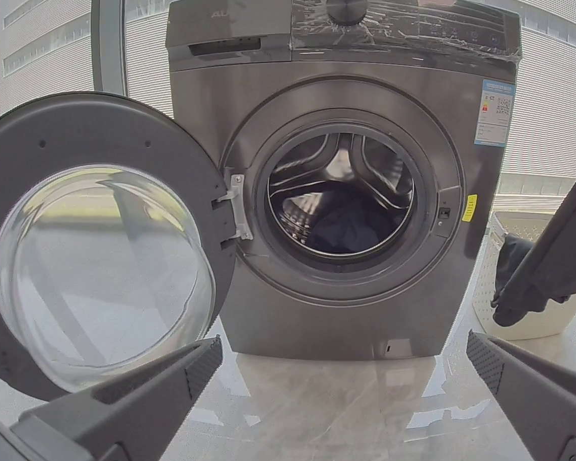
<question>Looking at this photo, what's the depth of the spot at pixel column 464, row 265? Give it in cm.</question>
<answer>About 46.4 cm.</answer>
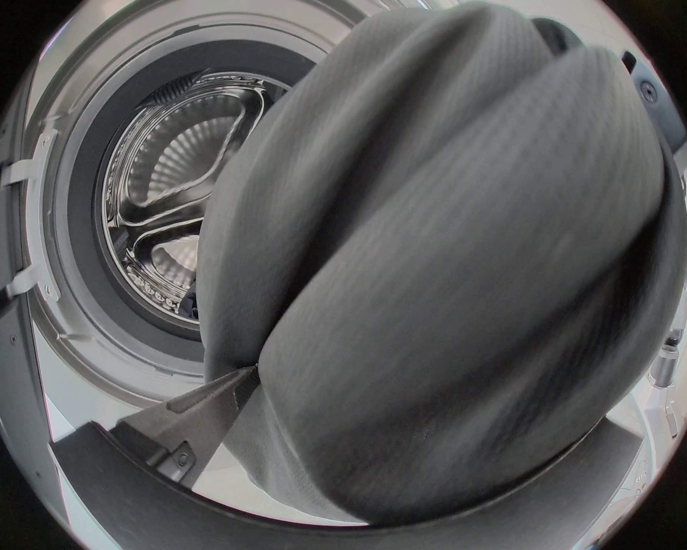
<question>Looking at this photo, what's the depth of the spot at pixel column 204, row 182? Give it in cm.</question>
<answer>About 28.3 cm.</answer>
